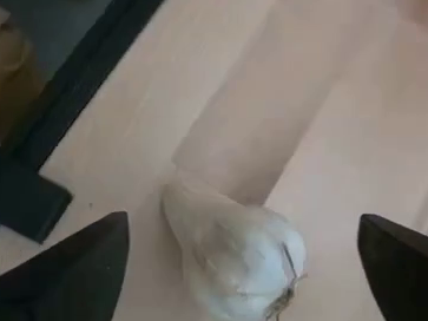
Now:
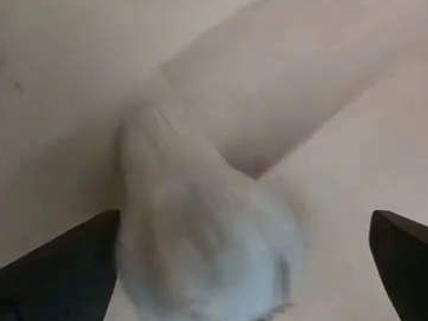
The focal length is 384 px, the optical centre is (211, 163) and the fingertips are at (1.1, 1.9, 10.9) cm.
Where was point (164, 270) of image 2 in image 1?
[213, 274]
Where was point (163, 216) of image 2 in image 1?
[204, 246]
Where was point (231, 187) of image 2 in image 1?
[238, 213]
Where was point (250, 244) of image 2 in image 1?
[260, 241]
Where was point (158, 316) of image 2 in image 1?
[219, 304]
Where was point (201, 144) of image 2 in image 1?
[212, 195]
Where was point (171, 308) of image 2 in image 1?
[225, 296]
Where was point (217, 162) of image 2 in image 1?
[226, 201]
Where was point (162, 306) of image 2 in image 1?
[219, 296]
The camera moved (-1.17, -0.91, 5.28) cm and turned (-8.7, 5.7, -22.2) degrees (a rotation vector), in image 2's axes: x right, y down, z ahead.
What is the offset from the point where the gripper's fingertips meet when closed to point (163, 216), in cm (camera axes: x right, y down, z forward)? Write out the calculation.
In image 1: (204, 246)
Lens distortion: small
Without the rotation = (204, 246) rotated by (8.7, -5.7, 22.2) degrees = (147, 172)
Parallax in y = 172 − 216 = -44 px
Pixels from centre = 172 − 163 = 9 px
Depth = (focal length × move down − pixels from centre × move ahead) / parallax = (384 × (-0.91) − 9 × 5.28) / (-44) = (-349.44 − 47.52) / (-44) = -396.96 / (-44) = 9.0 cm
Right of the camera = (x − centre x) × depth / focal length = (163 − 211) × 9.0 / 384 = -1.1 cm
Down from the camera = (y − centre y) × depth / focal length = (216 − 163) × 9.0 / 384 = 1.2 cm
Offset = (right, down, depth) − fingertips = (-1.1, 1.2, 9.0) − (1.1, 1.9, 10.9) = (-2.2, -0.7, -1.9) cm
Would closing now pinch that exact spot? maybe
